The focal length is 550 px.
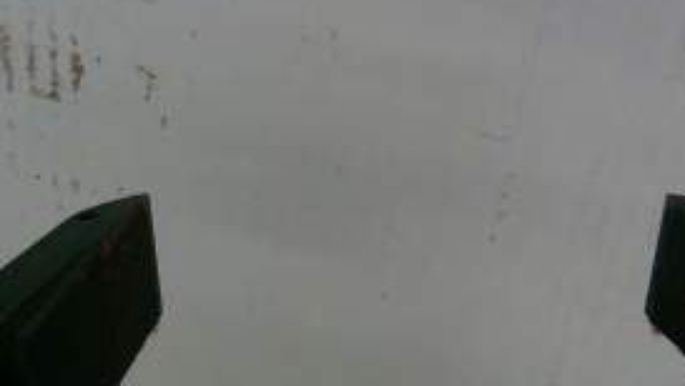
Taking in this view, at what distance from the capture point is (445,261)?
0.862 feet

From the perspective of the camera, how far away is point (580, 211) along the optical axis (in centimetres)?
24.5

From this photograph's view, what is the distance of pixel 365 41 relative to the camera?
233mm

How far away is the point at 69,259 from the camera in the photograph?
0.232 ft

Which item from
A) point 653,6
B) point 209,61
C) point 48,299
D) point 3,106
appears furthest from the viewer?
point 3,106

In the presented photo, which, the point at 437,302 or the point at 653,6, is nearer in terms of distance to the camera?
the point at 653,6

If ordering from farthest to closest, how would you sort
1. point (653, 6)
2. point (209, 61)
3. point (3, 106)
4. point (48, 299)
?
point (3, 106), point (209, 61), point (653, 6), point (48, 299)

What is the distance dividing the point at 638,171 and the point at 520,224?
55 mm

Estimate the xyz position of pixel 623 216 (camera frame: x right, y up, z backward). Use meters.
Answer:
(0.127, -0.011, -0.243)

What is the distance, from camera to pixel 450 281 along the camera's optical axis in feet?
0.871

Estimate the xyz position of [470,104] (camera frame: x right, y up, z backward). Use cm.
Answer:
(5.6, 3.9, -23.6)

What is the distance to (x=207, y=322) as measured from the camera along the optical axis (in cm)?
29.4

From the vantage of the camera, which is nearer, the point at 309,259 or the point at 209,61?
the point at 209,61

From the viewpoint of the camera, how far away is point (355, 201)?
0.848 ft

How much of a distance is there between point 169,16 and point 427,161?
13.2cm

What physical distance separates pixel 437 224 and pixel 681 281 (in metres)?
0.170

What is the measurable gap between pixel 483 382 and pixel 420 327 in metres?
0.045

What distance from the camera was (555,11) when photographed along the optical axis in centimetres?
21.8

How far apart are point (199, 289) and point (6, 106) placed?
0.429 feet

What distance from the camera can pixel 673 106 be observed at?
0.735ft

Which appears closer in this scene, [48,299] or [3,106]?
[48,299]

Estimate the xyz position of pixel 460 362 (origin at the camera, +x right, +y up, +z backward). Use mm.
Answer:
(61, -87, -280)

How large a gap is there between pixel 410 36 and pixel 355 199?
7.8 centimetres
